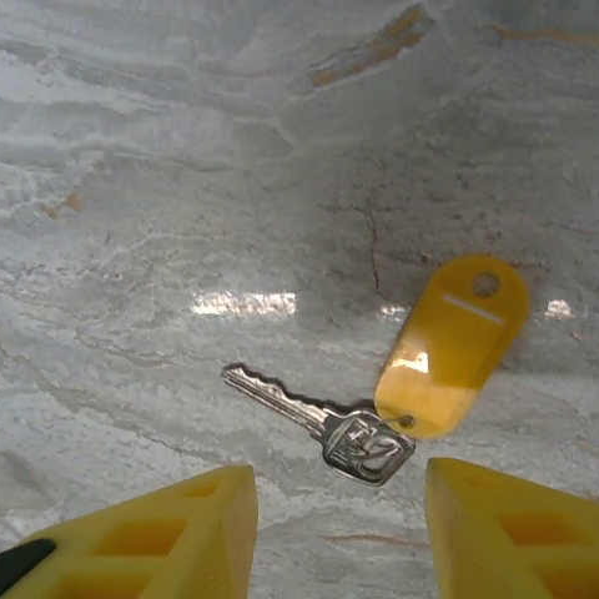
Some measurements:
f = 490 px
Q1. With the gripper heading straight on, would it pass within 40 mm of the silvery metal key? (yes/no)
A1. Yes

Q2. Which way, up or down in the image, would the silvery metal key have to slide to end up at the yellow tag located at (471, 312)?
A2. up

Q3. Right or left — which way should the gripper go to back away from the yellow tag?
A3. left

